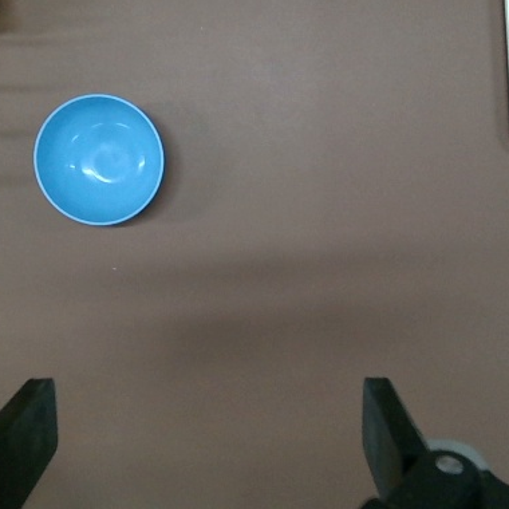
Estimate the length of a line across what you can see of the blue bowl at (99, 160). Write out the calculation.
Actual span ~ 13.7 cm
Edges: (99, 94), (99, 225)
Apparent span = 225 - 94 = 131 px
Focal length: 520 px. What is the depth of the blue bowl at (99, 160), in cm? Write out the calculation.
Distance from the camera = focal length * actual span / apparent span = 520 * 13.7 / 131 = 54.4 cm
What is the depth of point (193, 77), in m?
0.57
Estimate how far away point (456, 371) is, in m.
0.59
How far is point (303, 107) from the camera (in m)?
0.57
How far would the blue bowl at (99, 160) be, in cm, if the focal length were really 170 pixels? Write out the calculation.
Distance from the camera = focal length * actual span / apparent span = 170 * 13.7 / 131 = 17.8 cm
